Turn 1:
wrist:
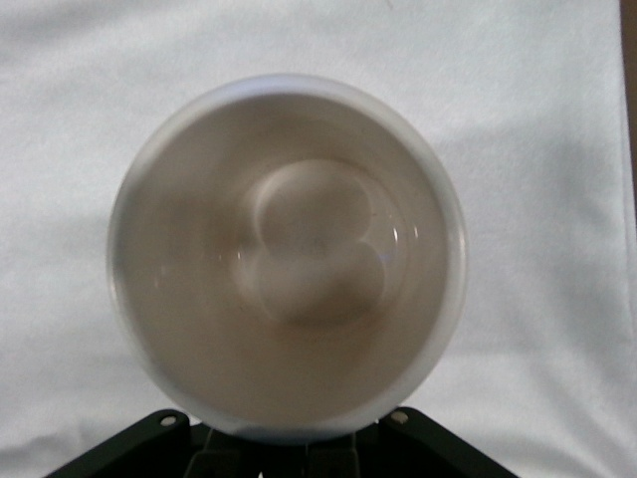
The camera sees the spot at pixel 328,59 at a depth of 22.1 centimeters.
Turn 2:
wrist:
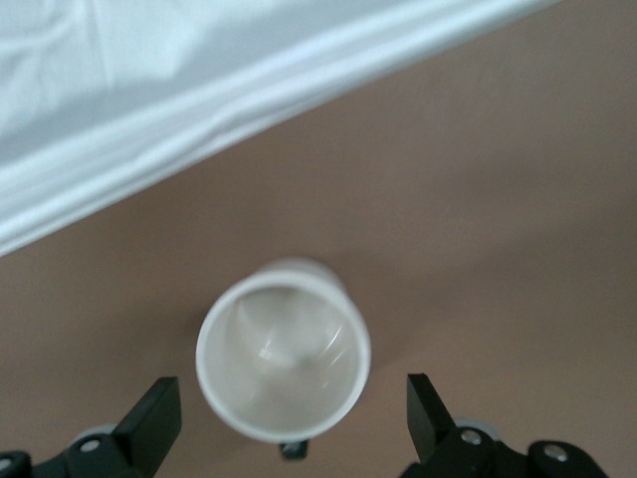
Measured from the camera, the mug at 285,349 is 28.9 centimeters away.
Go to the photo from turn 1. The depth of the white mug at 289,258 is 19.0 centimeters.
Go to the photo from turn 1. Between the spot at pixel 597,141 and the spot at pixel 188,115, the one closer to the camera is the spot at pixel 188,115.
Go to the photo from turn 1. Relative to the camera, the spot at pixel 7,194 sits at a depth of 25.6 centimeters.
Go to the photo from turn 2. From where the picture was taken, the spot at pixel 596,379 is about 29.9 centimeters away.
